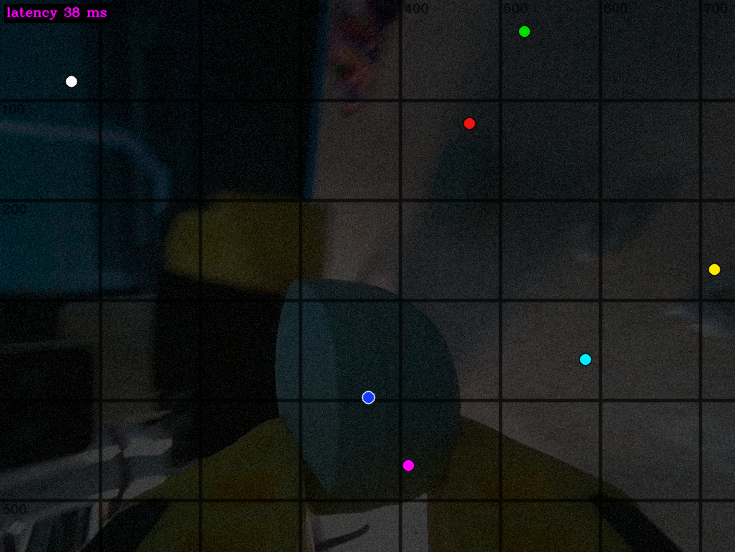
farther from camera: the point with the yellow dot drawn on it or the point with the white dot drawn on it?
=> The point with the white dot drawn on it.
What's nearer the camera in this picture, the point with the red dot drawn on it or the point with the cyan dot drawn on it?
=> The point with the cyan dot drawn on it.
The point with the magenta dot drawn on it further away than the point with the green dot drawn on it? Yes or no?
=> No.
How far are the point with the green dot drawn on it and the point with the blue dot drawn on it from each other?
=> Around 0.30 metres.
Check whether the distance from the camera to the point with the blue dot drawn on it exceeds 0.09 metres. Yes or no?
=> No.
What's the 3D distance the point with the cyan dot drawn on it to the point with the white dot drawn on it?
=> Around 0.65 metres.
